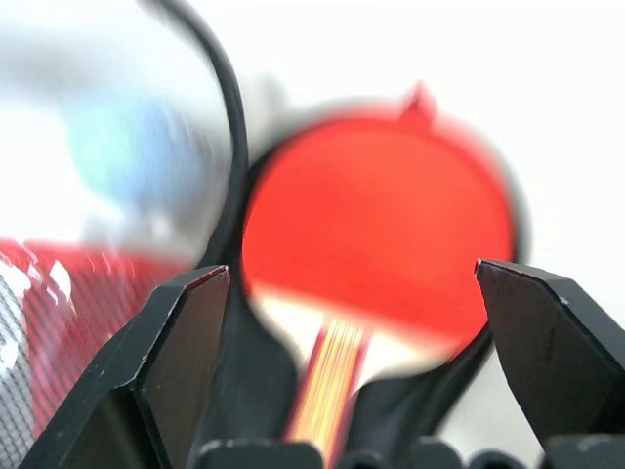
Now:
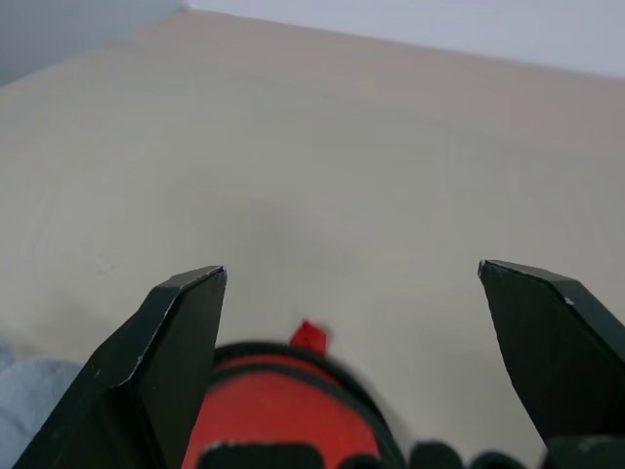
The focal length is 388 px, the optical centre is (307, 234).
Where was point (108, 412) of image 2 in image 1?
on the gripper
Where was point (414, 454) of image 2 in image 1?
on the gripper
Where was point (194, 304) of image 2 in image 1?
on the gripper
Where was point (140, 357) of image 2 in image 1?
on the gripper
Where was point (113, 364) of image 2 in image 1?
on the gripper
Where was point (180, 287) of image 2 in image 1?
on the gripper
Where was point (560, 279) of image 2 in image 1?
on the gripper
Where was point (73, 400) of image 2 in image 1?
on the gripper
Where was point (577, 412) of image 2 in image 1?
on the gripper
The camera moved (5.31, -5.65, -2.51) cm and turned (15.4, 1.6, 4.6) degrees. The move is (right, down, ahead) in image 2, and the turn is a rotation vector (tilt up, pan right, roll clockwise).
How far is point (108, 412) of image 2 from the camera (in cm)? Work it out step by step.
Match in image 1: it moves with the camera, so can't triangulate
Estimated depth: about 5.7 cm
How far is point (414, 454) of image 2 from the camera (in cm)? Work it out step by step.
Match in image 1: it moves with the camera, so can't triangulate
Estimated depth: about 5.1 cm
